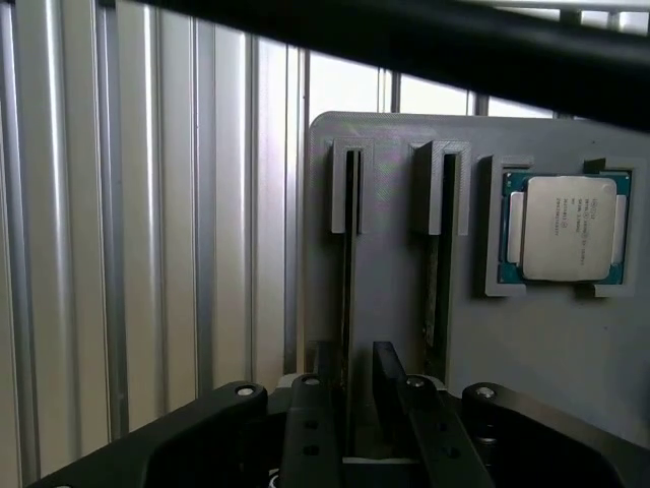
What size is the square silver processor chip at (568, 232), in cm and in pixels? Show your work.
Actual size: about 4.2 cm
Endpoints: (565, 280), (572, 176)
Size in the image = sqrt((572 - 565)^2 + (280 - 176)^2) = 104 px
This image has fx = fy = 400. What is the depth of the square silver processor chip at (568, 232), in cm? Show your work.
Distance = focal length * actual size / size in the image = 400 * 4.2 / 104 = 16.2 cm
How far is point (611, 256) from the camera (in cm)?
16.4
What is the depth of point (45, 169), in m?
0.17
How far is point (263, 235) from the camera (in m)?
0.18
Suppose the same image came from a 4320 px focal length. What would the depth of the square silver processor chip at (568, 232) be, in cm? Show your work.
Distance = focal length * actual size / size in the image = 4320 * 4.2 / 104 = 174.5 cm
